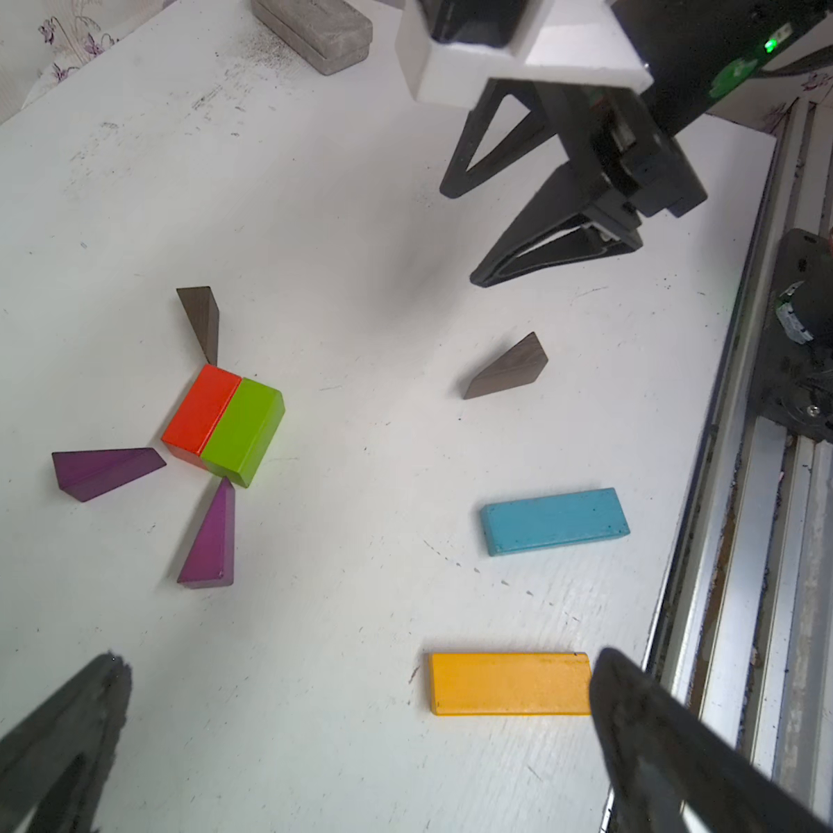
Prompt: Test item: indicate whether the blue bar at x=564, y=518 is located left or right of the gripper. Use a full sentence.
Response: To reach the blue bar at x=564, y=518, the hand has to go right.

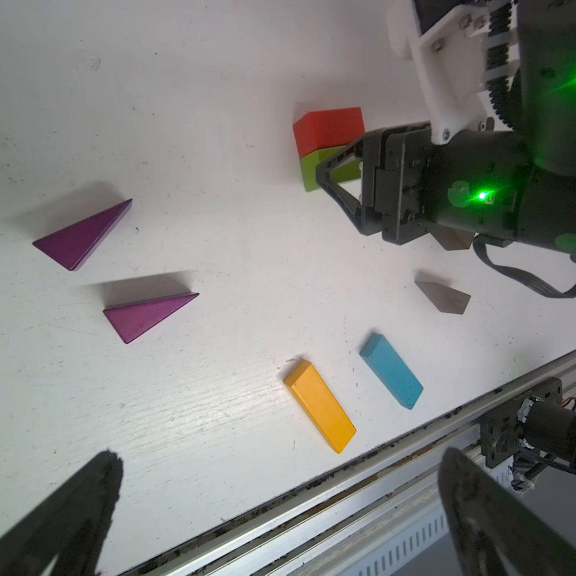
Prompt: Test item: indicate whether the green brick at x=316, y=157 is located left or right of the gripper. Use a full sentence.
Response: To reach the green brick at x=316, y=157, the hand has to go right.

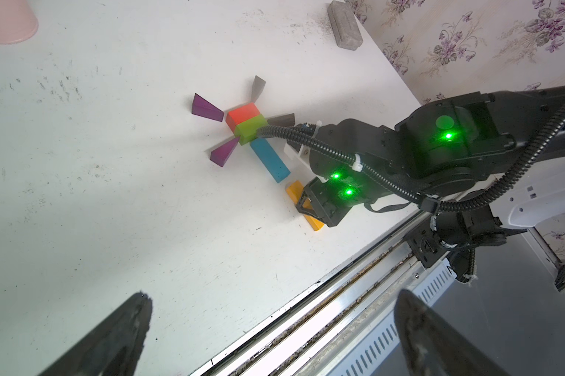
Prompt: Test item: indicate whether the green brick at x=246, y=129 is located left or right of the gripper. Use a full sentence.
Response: To reach the green brick at x=246, y=129, the hand has to go left.

